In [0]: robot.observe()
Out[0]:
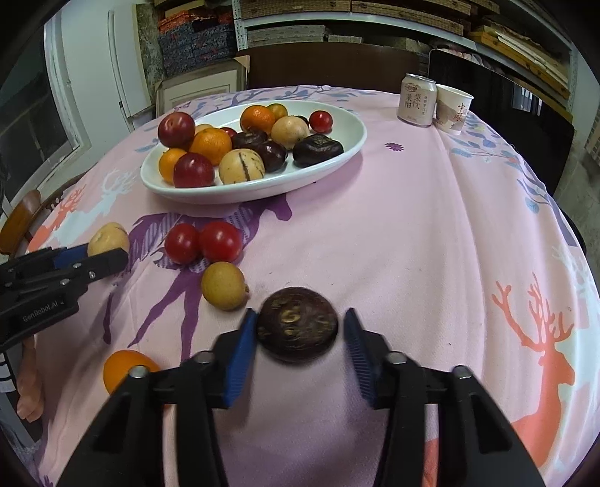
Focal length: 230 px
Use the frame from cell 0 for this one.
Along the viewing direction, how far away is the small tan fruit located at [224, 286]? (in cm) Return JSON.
{"answer_cm": 12.1}
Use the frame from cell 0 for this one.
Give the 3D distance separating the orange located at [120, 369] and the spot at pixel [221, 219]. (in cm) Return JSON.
{"answer_cm": 13.7}
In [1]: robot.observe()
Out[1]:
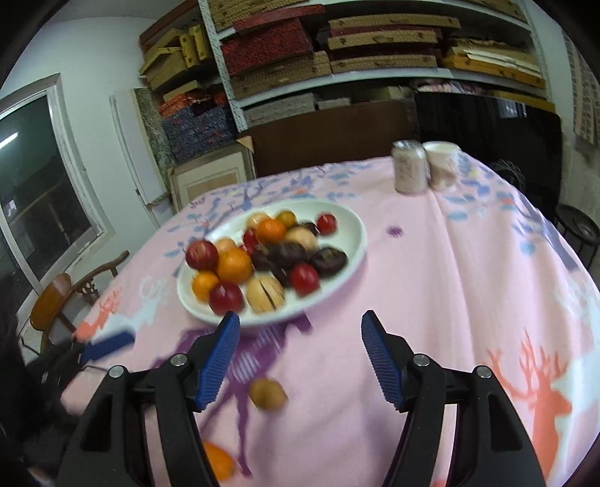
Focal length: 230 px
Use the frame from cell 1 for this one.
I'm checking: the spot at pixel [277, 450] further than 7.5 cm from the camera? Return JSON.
{"answer": true}
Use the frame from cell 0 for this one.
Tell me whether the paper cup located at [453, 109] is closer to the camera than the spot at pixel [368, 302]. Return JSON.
{"answer": false}
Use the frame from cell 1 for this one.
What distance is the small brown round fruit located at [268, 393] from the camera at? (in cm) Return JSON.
{"answer_cm": 15.3}
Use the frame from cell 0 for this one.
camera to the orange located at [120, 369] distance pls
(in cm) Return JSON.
{"answer_cm": 8.0}
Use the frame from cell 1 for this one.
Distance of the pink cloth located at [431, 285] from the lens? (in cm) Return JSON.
{"answer_cm": 21.6}
